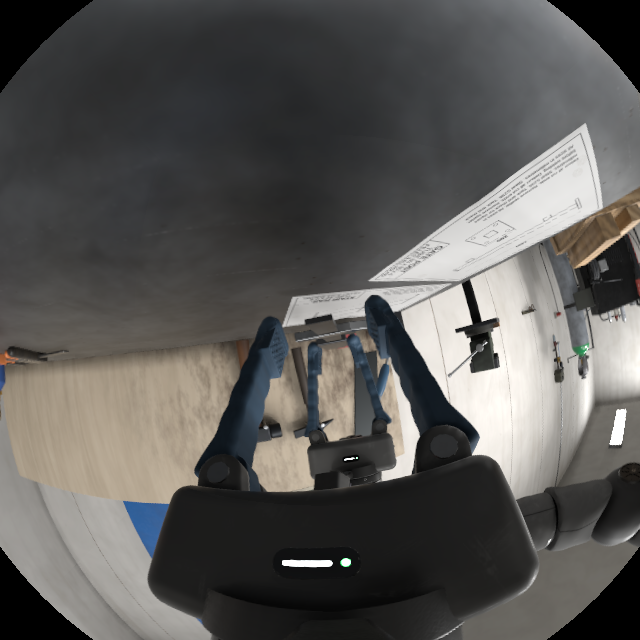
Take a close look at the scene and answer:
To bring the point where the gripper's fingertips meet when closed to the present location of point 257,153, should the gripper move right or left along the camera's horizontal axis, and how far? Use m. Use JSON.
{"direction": "left", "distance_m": 0.032}

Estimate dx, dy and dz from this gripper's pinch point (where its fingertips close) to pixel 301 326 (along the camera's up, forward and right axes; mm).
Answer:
(-11, 379, -47)

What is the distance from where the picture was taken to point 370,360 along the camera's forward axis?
2.187ft

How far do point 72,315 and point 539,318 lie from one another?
3195 mm

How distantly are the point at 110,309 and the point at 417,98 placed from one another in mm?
338

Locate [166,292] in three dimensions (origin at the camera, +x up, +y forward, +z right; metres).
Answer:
(0.029, 0.211, -0.161)

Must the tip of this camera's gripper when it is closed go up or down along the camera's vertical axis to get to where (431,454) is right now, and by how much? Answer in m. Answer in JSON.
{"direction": "down", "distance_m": 0.036}

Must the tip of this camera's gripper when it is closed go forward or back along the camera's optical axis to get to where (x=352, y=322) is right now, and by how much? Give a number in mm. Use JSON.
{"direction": "forward", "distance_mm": 28}

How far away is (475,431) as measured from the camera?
6.2 centimetres

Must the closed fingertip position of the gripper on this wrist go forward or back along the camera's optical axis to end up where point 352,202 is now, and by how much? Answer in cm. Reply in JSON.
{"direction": "back", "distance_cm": 3.8}

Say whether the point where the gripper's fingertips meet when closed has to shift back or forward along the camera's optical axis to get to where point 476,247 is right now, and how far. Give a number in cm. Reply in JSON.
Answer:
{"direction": "forward", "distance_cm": 5.7}

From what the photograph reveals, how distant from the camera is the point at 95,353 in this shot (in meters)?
0.41

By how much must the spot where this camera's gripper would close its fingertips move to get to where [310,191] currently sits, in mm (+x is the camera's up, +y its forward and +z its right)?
(79, -54, -9)

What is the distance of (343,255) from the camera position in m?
0.22

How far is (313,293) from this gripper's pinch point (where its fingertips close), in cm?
14.9

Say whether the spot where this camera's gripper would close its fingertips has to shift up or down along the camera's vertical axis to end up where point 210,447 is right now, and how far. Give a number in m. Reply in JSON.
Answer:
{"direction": "down", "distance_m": 0.048}

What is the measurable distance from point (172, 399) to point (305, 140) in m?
0.63

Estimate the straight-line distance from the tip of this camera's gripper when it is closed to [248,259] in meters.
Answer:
0.09

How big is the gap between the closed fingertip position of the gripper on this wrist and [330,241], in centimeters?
7.0

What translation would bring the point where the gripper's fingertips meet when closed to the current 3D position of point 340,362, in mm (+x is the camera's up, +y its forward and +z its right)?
(-113, 470, 53)
